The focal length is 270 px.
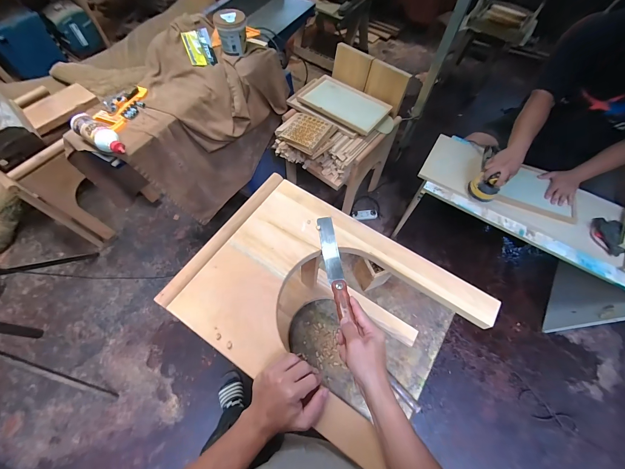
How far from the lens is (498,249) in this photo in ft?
5.924

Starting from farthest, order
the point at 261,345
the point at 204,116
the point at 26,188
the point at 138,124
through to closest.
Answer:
the point at 26,188
the point at 204,116
the point at 138,124
the point at 261,345

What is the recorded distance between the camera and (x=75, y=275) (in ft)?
5.331

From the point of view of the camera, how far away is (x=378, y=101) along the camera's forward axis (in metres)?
1.408

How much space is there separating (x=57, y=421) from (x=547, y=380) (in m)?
2.450

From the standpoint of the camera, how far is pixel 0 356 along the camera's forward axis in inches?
39.45

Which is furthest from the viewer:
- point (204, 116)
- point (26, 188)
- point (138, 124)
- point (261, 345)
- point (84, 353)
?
point (84, 353)

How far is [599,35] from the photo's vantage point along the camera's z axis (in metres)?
1.059

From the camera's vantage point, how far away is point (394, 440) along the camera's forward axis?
0.359 m

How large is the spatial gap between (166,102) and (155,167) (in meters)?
0.256

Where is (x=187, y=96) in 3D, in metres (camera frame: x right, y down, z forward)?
(-0.490, -0.539, 1.061)

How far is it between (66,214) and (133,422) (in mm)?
1121

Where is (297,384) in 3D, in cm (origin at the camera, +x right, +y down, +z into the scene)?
(-2.3, 23.0, 41.7)

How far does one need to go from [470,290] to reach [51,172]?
1732 mm

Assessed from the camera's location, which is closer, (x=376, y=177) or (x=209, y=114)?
(x=209, y=114)

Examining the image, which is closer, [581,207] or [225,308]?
[225,308]

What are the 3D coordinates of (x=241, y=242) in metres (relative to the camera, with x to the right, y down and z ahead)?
(-0.152, 0.017, 0.576)

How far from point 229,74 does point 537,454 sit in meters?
2.231

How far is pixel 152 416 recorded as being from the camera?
1.283 metres

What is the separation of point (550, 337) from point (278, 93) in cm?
197.2

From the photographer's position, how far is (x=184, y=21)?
1.150 m

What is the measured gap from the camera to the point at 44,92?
4.935 feet

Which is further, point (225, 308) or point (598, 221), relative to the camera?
point (598, 221)
